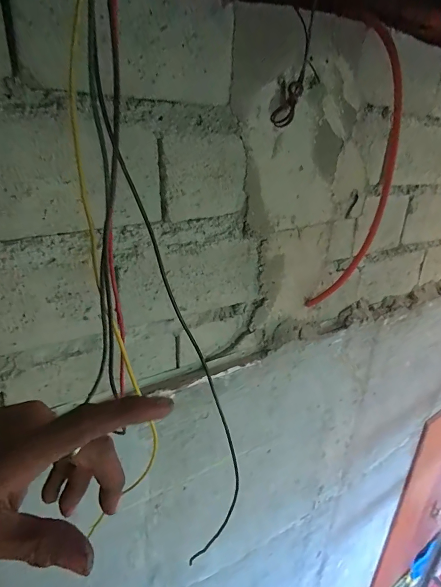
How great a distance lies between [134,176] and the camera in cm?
75.6

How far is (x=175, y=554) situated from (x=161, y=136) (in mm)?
1260

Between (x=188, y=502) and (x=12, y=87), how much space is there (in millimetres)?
1152

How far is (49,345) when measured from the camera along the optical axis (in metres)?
0.777

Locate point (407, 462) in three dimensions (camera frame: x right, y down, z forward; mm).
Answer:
(1113, 1006, 2138)

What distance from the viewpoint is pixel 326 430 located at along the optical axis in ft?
4.702

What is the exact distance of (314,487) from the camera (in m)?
1.571

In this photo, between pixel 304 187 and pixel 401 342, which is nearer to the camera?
pixel 304 187

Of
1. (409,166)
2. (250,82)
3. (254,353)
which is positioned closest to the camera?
(250,82)

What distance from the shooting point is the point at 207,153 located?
32.19 inches

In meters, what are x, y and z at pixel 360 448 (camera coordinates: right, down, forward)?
(0.651, 0.719, 1.670)

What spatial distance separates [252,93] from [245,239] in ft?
1.119

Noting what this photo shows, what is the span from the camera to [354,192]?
1127 mm

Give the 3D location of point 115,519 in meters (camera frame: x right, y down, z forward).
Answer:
(-0.298, 0.643, 1.021)

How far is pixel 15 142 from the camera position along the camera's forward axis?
0.658 metres

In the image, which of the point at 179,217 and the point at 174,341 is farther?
the point at 174,341

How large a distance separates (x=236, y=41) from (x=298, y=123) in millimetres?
244

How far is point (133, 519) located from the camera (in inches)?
41.13

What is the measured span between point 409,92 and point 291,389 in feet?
3.495

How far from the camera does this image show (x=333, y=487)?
65.80 inches

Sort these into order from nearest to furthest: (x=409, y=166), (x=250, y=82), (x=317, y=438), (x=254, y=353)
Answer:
(x=250, y=82) → (x=254, y=353) → (x=409, y=166) → (x=317, y=438)

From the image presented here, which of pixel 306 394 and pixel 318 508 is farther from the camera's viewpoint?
pixel 318 508

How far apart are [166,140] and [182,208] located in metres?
0.148
